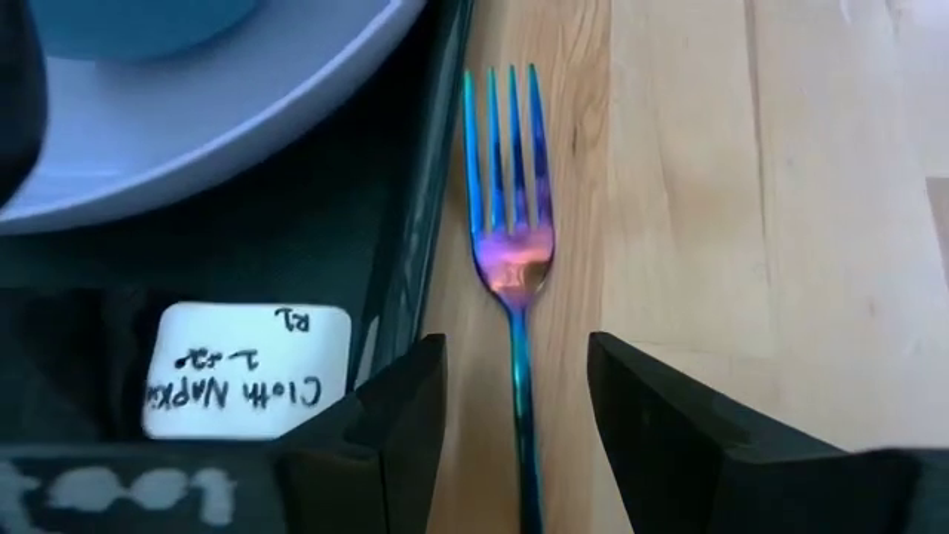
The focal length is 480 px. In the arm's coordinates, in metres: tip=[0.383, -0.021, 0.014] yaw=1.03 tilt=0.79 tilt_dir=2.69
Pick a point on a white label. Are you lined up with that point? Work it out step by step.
White label: at (246, 392)
Spot straight below the gripper: (523, 371)
Offset right in the picture: about -0.065 m
Offset up in the picture: about -0.008 m
Picture right, in the arm's axes = (cos(yaw), sin(yaw)) = (cos(1.03), sin(1.03)) = (0.515, 0.857)
Picture up, in the arm's axes = (-sin(yaw), cos(yaw)) = (-0.857, 0.515)
Move = offset right * picture right + offset up * picture up = -0.065 * (0.515, 0.857) + (-0.008) * (-0.857, 0.515) = (-0.027, -0.060) m
Goal = tip + move = (0.383, -0.021) + (-0.027, -0.060) = (0.356, -0.081) m
Length of the move = sqrt((-0.027)^2 + (-0.060)^2) = 0.066 m
Lined up (within 0.02 m)? 0.066 >= 0.02, so no
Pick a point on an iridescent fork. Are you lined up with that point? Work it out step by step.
Iridescent fork: at (516, 282)
Spot straight below the gripper: (523, 371)
Offset right in the picture: about -0.001 m
Offset up in the picture: about 0.023 m
Picture right, in the arm's axes = (cos(yaw), sin(yaw)) = (cos(1.03), sin(1.03)) = (0.515, 0.857)
Picture up, in the arm's axes = (-sin(yaw), cos(yaw)) = (-0.857, 0.515)
Move = offset right * picture right + offset up * picture up = -0.001 * (0.515, 0.857) + 0.023 * (-0.857, 0.515) = (-0.020, 0.011) m
Goal = tip + move = (0.383, -0.021) + (-0.020, 0.011) = (0.363, -0.010) m
Length of the move = sqrt((-0.020)^2 + 0.011^2) = 0.023 m
Lined up (within 0.02 m)? 0.023 >= 0.02, so no
